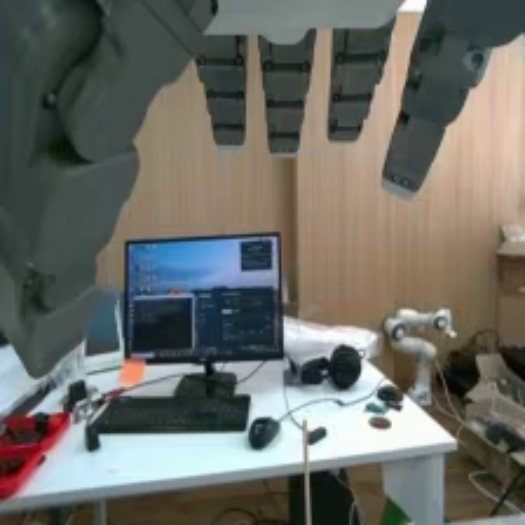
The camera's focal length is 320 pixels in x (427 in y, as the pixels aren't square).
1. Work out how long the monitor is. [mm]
535 millimetres.
